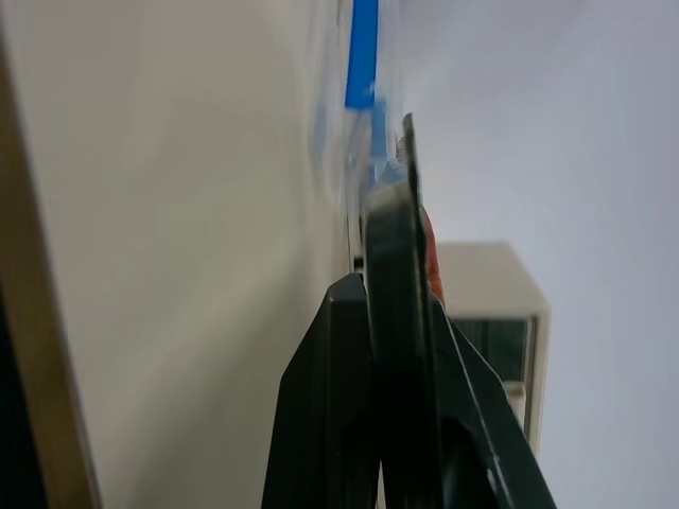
(1) How much distance lies between the surface at (350,376) and the surface at (274,434), point to point? Reply in plain English.
Solution: About 14 mm, straight-line.
(2) How much distance lies between the surface at (357,353) and the surface at (370,370), point to point? Reply in plain English.
Solution: About 4 mm, straight-line.
(3) How much distance lies between the surface at (337,309) and the surface at (51,106), point to point? Reply in plain English.
Solution: About 63 mm, straight-line.
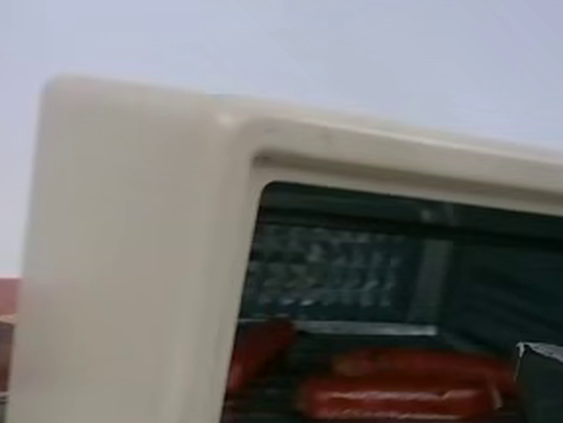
(4) How much distance lies between the surface at (291,261) and the surface at (206,204), point to point? Reply in plain English.
Solution: About 321 mm, straight-line.
(5) How much distance lies between the surface at (206,210) and the surface at (473,296), point to point? Reply in plain English.
Solution: About 349 mm, straight-line.
(6) How much distance lies between the surface at (542,398) and the surface at (395,328), point to point? Reply in plain English.
Solution: About 446 mm, straight-line.
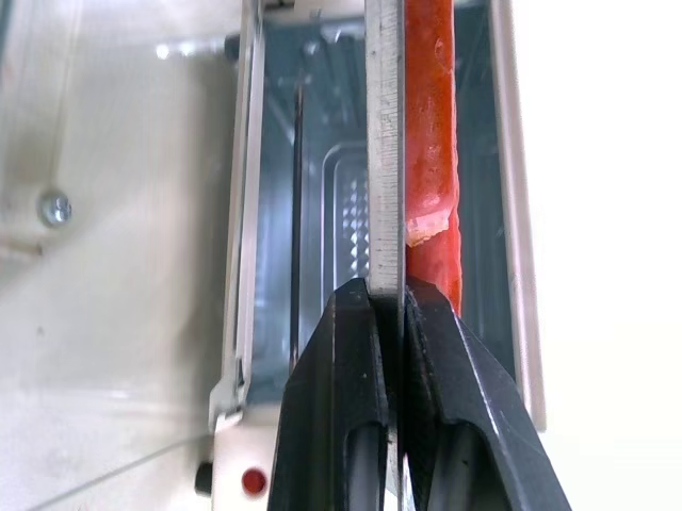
(7) How much distance lies between the surface at (448,369) and the surface at (394,336), point to point? Reply in plain English.
Solution: About 13 mm, straight-line.
(8) How much distance lies between the surface at (343,335) and the surface at (373,369), point to point? Reply in plain English.
Solution: About 8 mm, straight-line.
(9) How much distance lies between the surface at (424,201) and the surface at (321,344), point to point? Reply in plain English.
Solution: About 41 mm, straight-line.
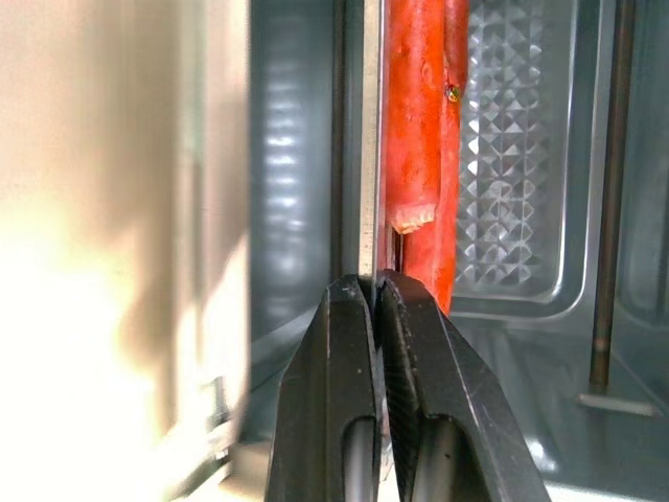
(10) How much distance lies between the surface at (408,346) and the surface at (465,375), point to point? Reply in plain English.
Solution: About 10 mm, straight-line.
(11) How much distance lies between the surface at (366,367) and the surface at (441,168), point to point? Reply in plain English.
Solution: About 61 mm, straight-line.
(12) How much distance lies between the surface at (535,86) and the surface at (252,425), point to point? Reply in plain English.
Solution: About 311 mm, straight-line.
